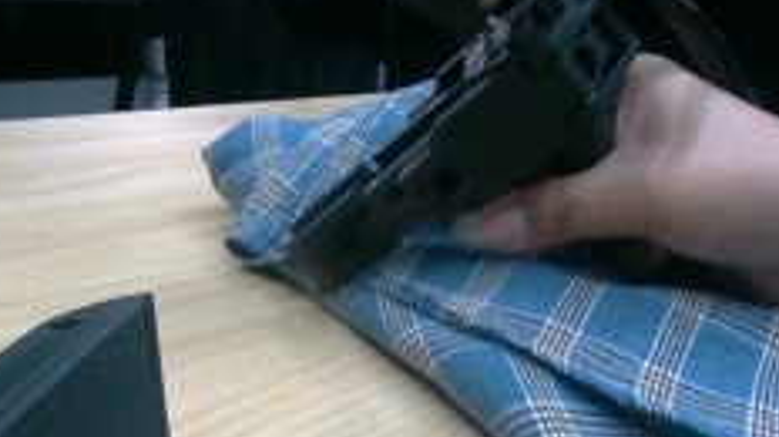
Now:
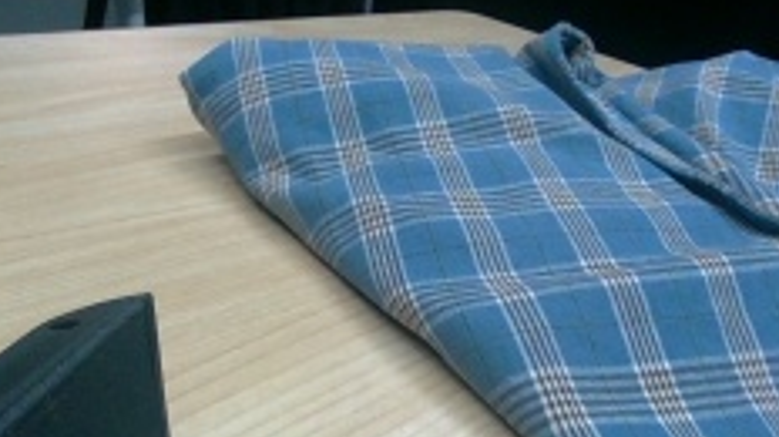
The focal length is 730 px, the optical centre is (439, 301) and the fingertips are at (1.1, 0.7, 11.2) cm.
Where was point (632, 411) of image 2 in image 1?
out of view
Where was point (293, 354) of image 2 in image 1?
[310, 396]
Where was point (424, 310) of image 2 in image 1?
[430, 349]
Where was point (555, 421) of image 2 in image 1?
out of view
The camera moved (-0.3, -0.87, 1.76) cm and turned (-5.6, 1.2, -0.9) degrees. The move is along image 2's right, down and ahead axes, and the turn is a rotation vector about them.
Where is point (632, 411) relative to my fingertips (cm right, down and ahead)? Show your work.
Same point in image 1: out of view, so can't triangulate
Depth by eye: about 18.8 cm
Right of the camera = (x - centre x) * depth / focal length = (632 - 439) * 18.8 / 730 = 5.0 cm
Down from the camera = (y - centre y) * depth / focal length = (411 - 301) * 18.8 / 730 = 2.8 cm
Offset = (right, down, depth) - fingertips = (5.0, 2.8, 18.8) - (1.1, 0.7, 11.2) = (3.9, 2.1, 7.6) cm
Between the fingers? no
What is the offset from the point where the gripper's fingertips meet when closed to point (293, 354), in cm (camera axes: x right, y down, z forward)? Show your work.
Same point in image 1: (310, 396)
Lens distortion: small
Without the rotation = (310, 396) rotated by (5.6, -1.2, 0.9) degrees = (294, 322)
Parallax in y = 322 - 354 = -32 px
Pixels from centre = 322 - 301 = 21 px
Depth = (focal length * move down - pixels from centre * move ahead) / parallax = (730 * (-0.87) - 21 * 1.76) / (-32) = (-635.1 - 36.96) / (-32) = -672.06 / (-32) = 21.0 cm
Right of the camera = (x - centre x) * depth / focal length = (293 - 439) * 21.0 / 730 = -4.2 cm
Down from the camera = (y - centre y) * depth / focal length = (354 - 301) * 21.0 / 730 = 1.5 cm
Offset = (right, down, depth) - fingertips = (-4.2, 1.5, 21.0) - (1.1, 0.7, 11.2) = (-5.3, 0.8, 9.8) cm
Between the fingers? no
